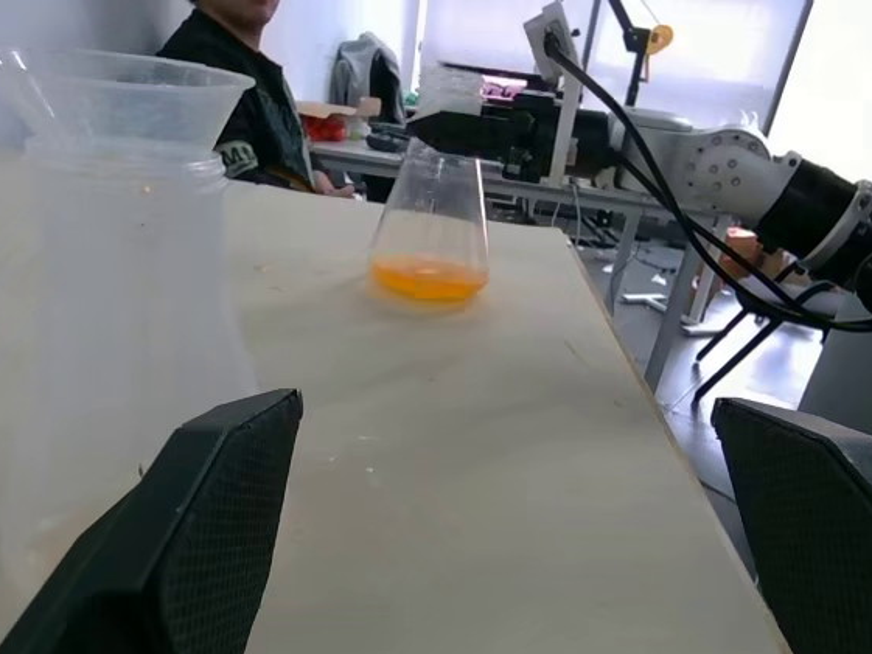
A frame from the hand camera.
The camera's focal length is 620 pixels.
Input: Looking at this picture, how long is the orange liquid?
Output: Around 8.4cm, longest side.
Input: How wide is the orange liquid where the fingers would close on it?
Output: I'd say 3.2cm.
